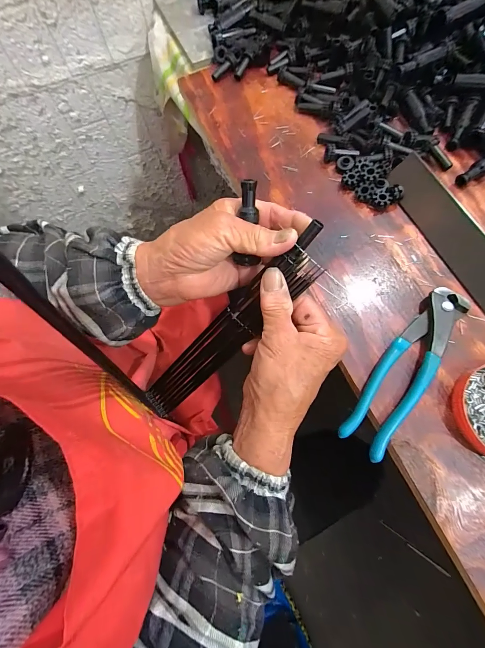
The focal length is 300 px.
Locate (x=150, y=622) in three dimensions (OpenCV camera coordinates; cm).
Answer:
(-6.0, 19.5, 19.5)

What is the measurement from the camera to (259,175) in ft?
1.158

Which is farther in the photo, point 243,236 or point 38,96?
point 38,96

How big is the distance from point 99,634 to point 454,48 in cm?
58.5

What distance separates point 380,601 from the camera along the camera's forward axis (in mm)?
877

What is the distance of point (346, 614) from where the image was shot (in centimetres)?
88.0

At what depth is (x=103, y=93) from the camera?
1.955 feet

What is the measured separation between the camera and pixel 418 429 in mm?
249

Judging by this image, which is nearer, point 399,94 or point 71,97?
point 399,94

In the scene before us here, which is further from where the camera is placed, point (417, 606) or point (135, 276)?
point (417, 606)

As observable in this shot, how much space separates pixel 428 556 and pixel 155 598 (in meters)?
1.049

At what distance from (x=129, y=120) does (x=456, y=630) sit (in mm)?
1514

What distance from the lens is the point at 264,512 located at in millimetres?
204

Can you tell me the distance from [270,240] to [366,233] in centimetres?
14.3

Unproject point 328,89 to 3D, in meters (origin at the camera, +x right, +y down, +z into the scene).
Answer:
(0.109, -0.296, 0.377)

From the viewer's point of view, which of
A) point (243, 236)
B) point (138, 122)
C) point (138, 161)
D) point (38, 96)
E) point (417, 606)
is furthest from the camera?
point (417, 606)

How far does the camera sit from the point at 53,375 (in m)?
0.179

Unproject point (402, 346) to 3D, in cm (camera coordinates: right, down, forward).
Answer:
(14.1, 1.9, 26.2)

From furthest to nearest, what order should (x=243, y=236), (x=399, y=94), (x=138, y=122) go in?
(x=138, y=122)
(x=399, y=94)
(x=243, y=236)

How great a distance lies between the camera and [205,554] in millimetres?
206

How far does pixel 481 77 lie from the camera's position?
33.0 centimetres

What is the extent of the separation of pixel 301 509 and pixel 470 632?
792 millimetres

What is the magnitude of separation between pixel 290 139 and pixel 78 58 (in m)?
0.465
